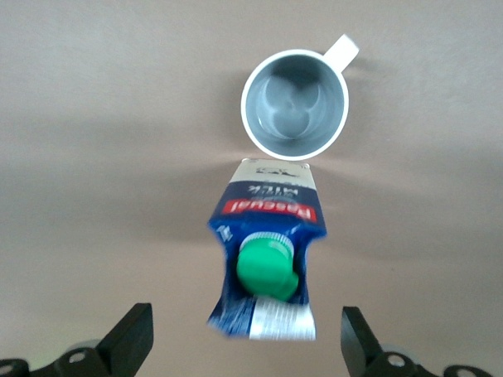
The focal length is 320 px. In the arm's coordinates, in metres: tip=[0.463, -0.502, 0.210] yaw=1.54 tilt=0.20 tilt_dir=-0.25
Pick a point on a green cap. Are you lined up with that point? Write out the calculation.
Green cap: pixel (263, 269)
Where the gripper would land: (250, 304)
Error right in the image ≈ 0.007 m
Error up in the image ≈ 0.018 m
Image right, in the arm's axes = (cos(yaw), sin(yaw)) = (cos(1.54), sin(1.54)) = (0.031, 1.000)
Image up, in the arm's axes = (-sin(yaw), cos(yaw)) = (-1.000, 0.031)
Move = error right · image right + error up · image up = 0.007 · (0.031, 1.000) + 0.018 · (-1.000, 0.031) = (-0.018, 0.008) m
New position = tip + move = (0.463, -0.502) + (-0.018, 0.008) = (0.445, -0.494) m
Length of the move = √((-0.018)² + 0.008²) = 0.01970 m
Lined up (within 0.02 m)? 0.01970 < 0.02, so yes
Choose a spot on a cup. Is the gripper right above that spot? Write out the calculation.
Cup: pixel (295, 93)
Where the gripper would land: (250, 304)
Error right in the image ≈ 0.031 m
Error up in the image ≈ 0.120 m
Image right, in the arm's axes = (cos(yaw), sin(yaw)) = (cos(1.54), sin(1.54)) = (0.031, 1.000)
Image up, in the arm's axes = (-sin(yaw), cos(yaw)) = (-1.000, 0.031)
Move = error right · image right + error up · image up = 0.031 · (0.031, 1.000) + 0.120 · (-1.000, 0.031) = (-0.119, 0.035) m
New position = tip + move = (0.463, -0.502) + (-0.119, 0.035) = (0.344, -0.467) m
Length of the move = √((-0.119)² + 0.035²) = 0.124 m
Lined up (within 0.02 m)? 0.124 ≥ 0.02, so no
